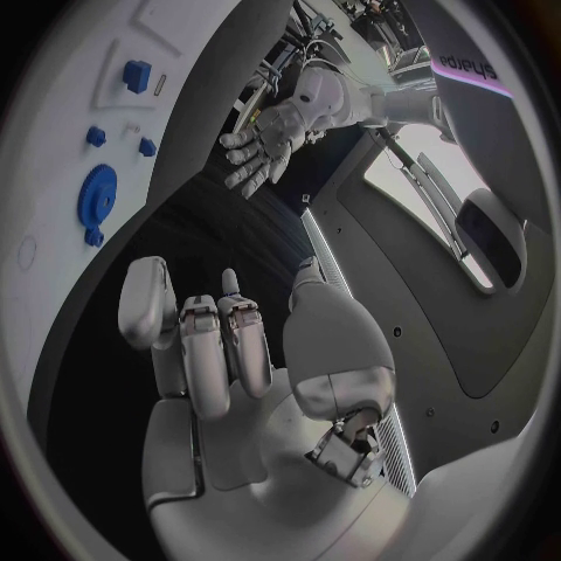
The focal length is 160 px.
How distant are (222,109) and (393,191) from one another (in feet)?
6.85

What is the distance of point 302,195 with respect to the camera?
3099 mm

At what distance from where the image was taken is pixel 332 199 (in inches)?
105.74

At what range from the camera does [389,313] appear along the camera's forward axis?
49.24 inches

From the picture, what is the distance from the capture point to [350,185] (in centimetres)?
238.4

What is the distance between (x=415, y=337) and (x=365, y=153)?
262.6cm

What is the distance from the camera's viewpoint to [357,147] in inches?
97.56

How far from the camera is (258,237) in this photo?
133.2cm

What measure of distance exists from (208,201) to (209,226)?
0.24 metres

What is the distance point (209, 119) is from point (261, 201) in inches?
66.36

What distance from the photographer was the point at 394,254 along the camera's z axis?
1.38m

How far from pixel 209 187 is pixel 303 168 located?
2350 mm

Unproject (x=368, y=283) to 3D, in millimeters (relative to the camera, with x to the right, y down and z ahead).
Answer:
(1018, 31, 1559)

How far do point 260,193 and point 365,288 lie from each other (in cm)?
168.4

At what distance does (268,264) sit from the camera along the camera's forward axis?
121.1cm

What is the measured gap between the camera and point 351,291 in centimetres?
170.8

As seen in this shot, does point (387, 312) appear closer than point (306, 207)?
Yes

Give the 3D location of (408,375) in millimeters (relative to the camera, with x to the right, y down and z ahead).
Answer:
(1055, 611, 904)

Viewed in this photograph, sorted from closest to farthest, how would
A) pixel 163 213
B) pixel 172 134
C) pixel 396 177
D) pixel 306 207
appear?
1. pixel 172 134
2. pixel 163 213
3. pixel 396 177
4. pixel 306 207

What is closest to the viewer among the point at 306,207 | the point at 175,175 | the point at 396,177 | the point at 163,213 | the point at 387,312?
the point at 175,175

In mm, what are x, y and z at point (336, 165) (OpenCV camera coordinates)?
(1296, -1979, 2923)

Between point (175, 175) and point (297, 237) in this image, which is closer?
point (175, 175)

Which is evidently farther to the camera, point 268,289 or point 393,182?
point 393,182
